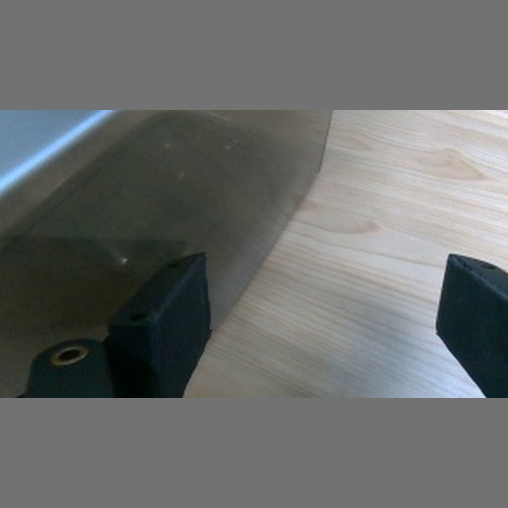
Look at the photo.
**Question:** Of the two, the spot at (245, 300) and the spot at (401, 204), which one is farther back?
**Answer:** spot at (401, 204)

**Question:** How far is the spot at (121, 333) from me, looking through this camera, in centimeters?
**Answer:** 6.9

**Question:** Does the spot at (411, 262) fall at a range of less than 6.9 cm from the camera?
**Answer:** No.

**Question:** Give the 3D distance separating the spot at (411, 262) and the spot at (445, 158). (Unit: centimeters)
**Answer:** 8.3

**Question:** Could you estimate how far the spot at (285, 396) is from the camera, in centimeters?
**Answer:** 13.8

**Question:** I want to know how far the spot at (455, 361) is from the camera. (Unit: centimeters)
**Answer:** 13.9

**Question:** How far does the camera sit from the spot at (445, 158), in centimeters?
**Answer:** 20.8

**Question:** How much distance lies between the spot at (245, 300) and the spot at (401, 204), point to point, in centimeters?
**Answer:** 9.9

